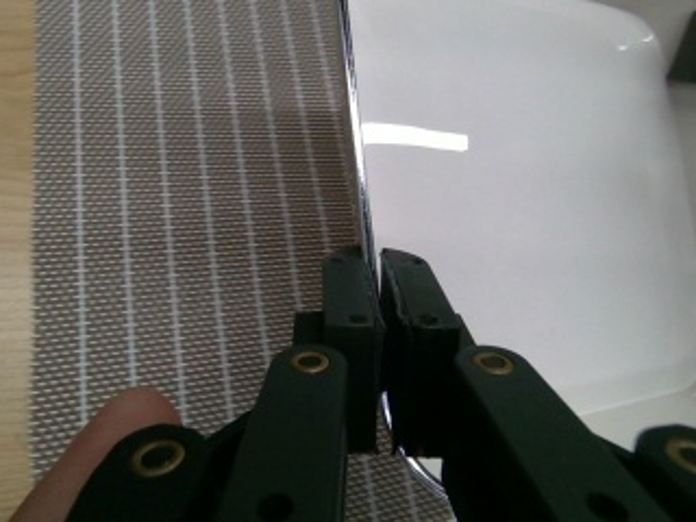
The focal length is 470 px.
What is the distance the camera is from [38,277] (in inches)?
5.18

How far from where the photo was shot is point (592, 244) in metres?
0.158

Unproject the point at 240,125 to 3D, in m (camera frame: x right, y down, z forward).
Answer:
(-0.039, -0.049, 0.167)

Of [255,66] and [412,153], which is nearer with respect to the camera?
[412,153]

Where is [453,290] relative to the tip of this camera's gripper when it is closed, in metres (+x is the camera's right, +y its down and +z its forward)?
(0.024, 0.001, 0.020)

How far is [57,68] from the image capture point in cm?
15.2

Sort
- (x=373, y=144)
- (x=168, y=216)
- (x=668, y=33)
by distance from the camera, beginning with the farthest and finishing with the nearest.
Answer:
(x=668, y=33) → (x=168, y=216) → (x=373, y=144)

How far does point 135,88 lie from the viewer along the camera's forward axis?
159 millimetres

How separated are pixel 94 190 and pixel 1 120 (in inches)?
1.41

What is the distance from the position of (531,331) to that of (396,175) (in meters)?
0.062

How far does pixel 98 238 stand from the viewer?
14.0cm

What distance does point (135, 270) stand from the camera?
5.53 inches

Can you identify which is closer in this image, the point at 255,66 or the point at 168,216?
the point at 168,216

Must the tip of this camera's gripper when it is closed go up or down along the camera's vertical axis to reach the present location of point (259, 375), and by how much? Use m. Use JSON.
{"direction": "down", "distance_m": 0.027}

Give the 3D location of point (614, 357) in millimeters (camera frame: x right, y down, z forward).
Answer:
(84, 31, 152)

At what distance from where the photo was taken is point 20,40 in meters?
0.151

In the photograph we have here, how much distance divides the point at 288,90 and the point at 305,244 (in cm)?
6.2

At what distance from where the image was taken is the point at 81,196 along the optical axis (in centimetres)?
14.2

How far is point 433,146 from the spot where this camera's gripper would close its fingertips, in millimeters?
51

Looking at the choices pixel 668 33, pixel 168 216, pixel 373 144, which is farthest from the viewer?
pixel 668 33

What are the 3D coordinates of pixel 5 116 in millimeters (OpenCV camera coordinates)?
(-107, -45, 142)

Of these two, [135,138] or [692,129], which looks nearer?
[135,138]

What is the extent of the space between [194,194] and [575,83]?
136 millimetres

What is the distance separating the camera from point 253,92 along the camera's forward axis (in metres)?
0.173

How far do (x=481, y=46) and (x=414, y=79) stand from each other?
0.105ft

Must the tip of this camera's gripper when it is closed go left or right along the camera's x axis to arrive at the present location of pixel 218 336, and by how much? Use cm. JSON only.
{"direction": "left", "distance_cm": 4.5}

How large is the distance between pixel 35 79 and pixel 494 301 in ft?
0.528
